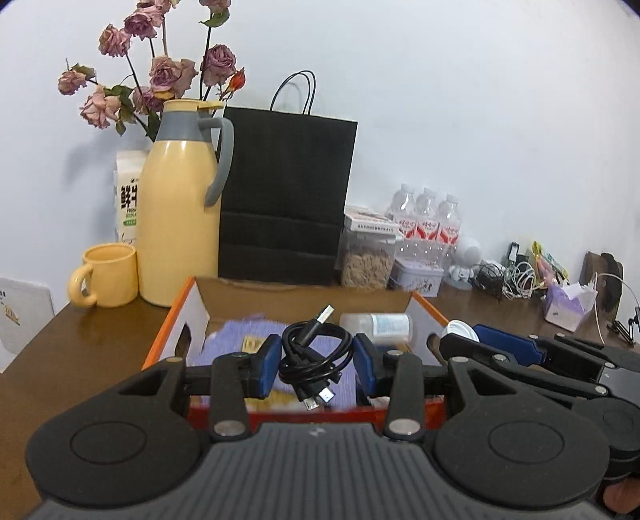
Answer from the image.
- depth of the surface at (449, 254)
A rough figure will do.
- roughly 71 cm
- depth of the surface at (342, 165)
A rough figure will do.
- roughly 53 cm
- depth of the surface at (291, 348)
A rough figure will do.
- roughly 15 cm
